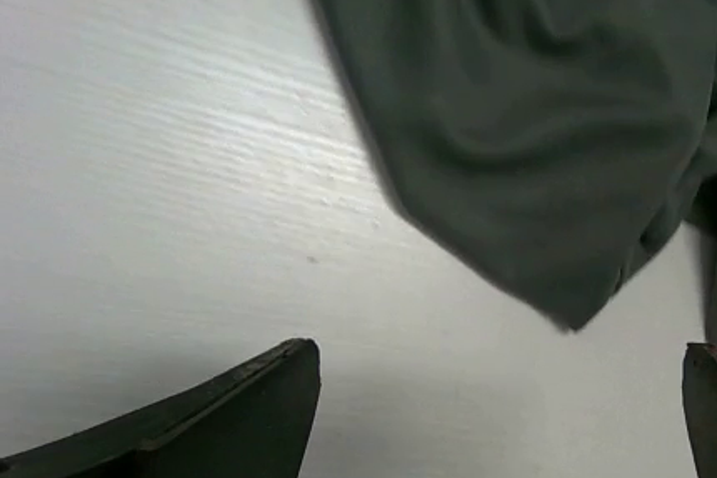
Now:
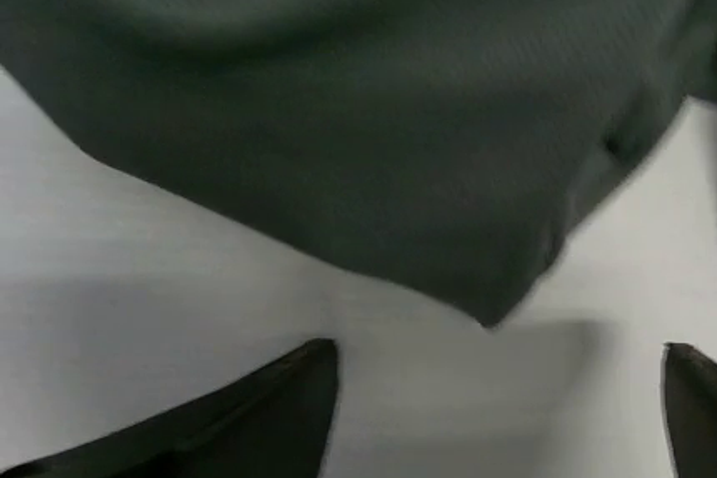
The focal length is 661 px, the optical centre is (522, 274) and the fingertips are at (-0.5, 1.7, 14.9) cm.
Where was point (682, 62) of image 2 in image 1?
[683, 195]
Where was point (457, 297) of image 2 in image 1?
[559, 310]
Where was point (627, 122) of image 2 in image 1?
[653, 225]
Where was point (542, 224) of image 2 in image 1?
[616, 267]
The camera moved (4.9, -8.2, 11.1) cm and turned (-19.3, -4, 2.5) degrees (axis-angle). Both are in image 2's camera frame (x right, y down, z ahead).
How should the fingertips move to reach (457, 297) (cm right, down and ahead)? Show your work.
Match in image 1: (559, 310)
Lens distortion: small
Without the rotation = (559, 310) rotated by (19.3, 4, -2.5) degrees = (605, 79)
Disparity in y = 79 - 297 = -218 px
Pixels from centre = 79 - 274 = -195 px
Depth = (focal length * move down - pixels from centre * move ahead) / disparity = (661 * (-8.2) - (-195) * 11.1) / (-218) = (-5420.2 - (-2164.5)) / (-218) = -3255.7 / (-218) = 14.9 cm
Right of the camera = (x - centre x) * depth / focal length = (457 - 522) * 14.9 / 661 = -1.5 cm
Down from the camera = (y - centre y) * depth / focal length = (297 - 274) * 14.9 / 661 = 0.5 cm
From the fingertips = (right, down, depth) - fingertips = (-1.5, 0.5, 14.9) - (-0.5, 1.7, 14.9) = (-1.0, -1.2, 0.0) cm
Between the fingers? maybe
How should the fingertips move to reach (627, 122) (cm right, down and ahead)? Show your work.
Match in image 1: (653, 225)
Lens distortion: small
Without the rotation = (653, 225) rotated by (19.3, 4, -2.5) degrees = (709, -25)
Disparity in y = -25 - 122 = -147 px
Pixels from centre = -25 - 274 = -299 px
Depth = (focal length * move down - pixels from centre * move ahead) / disparity = (661 * (-8.2) - (-299) * 11.1) / (-147) = (-5420.2 - (-3318.9)) / (-147) = -2101.3 / (-147) = 14.3 cm
Right of the camera = (x - centre x) * depth / focal length = (627 - 522) * 14.3 / 661 = 2.3 cm
Down from the camera = (y - centre y) * depth / focal length = (122 - 274) * 14.3 / 661 = -3.3 cm
From the fingertips = (right, down, depth) - fingertips = (2.3, -3.3, 14.3) - (-0.5, 1.7, 14.9) = (2.8, -5.0, -0.6) cm
Between the fingers? no
